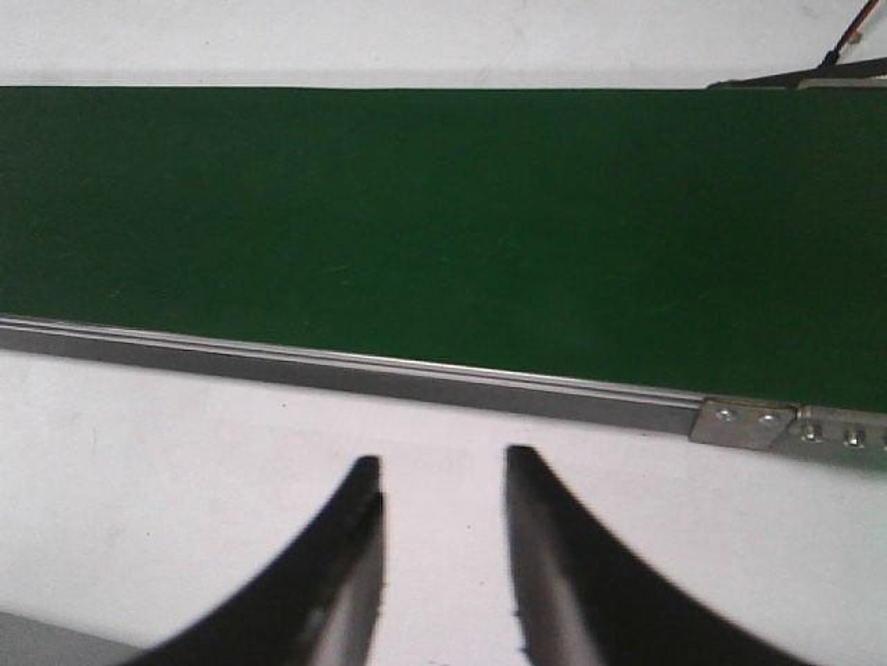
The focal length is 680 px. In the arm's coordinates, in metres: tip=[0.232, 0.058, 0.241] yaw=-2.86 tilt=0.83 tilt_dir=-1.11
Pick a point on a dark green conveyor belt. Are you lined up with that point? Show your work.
Dark green conveyor belt: at (670, 239)
Going straight down, the gripper lands at: (540, 583)
Error right in the picture ~ 0.067 m
Error up in the picture ~ 0.136 m
Picture right, in the arm's axes = (cos(yaw), sin(yaw)) = (cos(-2.86), sin(-2.86)) = (-0.961, -0.278)
Picture up, in the arm's axes = (-sin(yaw), cos(yaw)) = (0.278, -0.961)
Move = error right * picture right + error up * picture up = 0.067 * (-0.961, -0.278) + 0.136 * (0.278, -0.961) = (-0.027, -0.149) m
Target = tip + move = (0.232, 0.058) + (-0.027, -0.149) = (0.205, -0.091) m
Distance to move = sqrt((-0.027)**2 + (-0.149)**2) = 0.151 m
Lined up (within 0.02 m)? 0.151 >= 0.02, so no
